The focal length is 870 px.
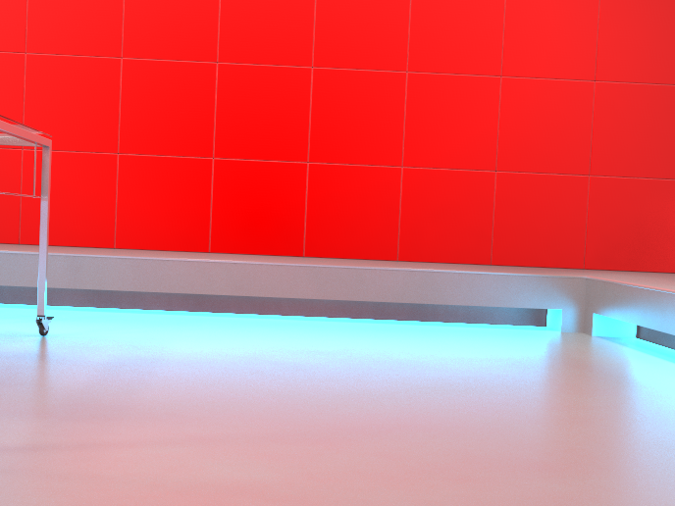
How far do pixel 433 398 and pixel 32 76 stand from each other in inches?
124

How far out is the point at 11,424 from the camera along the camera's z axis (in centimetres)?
171

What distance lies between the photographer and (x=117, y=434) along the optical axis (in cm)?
168

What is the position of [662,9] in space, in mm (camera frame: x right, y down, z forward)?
(1712, -1288, 4733)

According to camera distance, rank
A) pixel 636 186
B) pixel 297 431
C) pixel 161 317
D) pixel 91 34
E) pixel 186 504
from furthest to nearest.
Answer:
pixel 636 186
pixel 91 34
pixel 161 317
pixel 297 431
pixel 186 504

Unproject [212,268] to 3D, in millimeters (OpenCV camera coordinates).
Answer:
(-546, 67, 3772)

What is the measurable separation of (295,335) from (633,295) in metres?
1.31

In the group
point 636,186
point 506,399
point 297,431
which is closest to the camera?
point 297,431

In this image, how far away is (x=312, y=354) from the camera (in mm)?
2866

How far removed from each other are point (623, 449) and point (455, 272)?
208cm

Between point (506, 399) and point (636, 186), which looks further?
point (636, 186)

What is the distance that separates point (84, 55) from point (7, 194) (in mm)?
2205

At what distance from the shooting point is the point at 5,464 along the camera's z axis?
144 centimetres

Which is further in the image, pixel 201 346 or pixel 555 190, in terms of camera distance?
pixel 555 190

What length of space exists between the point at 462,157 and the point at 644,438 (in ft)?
9.47

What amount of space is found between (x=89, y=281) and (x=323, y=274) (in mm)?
1020

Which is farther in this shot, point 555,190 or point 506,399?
point 555,190

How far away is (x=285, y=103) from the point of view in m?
4.57

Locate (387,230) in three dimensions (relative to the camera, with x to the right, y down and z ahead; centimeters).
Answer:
(26, -12, 464)

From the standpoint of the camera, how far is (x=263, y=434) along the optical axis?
175 cm

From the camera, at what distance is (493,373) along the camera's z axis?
2.69m

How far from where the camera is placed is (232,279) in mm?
3782

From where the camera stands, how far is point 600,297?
12.3 ft
